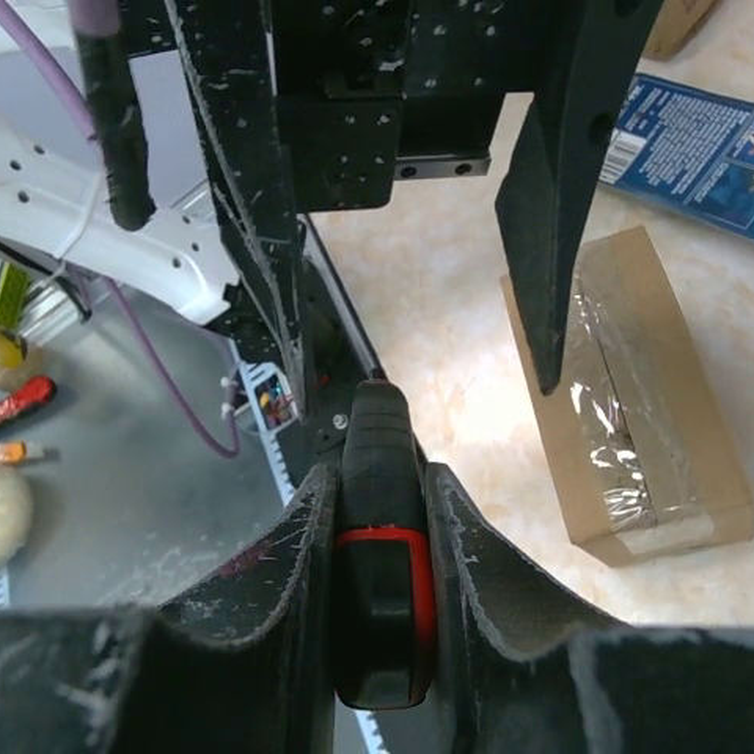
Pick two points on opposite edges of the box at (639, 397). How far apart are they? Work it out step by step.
Actual span ≈ 9.4 cm
Edges: (539, 426), (707, 379)
Span in the image = √((707 - 539)² + (426 - 379)²) = 174 px
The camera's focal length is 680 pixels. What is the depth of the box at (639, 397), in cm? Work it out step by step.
Distance = focal length × actual span / span in the image = 680 × 9.4 / 174 = 36.7 cm
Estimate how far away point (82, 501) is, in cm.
71.4
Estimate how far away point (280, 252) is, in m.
0.186
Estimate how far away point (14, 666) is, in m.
0.038
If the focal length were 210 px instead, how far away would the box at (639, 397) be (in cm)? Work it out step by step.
Distance = focal length × actual span / span in the image = 210 × 9.4 / 174 = 11.3 cm
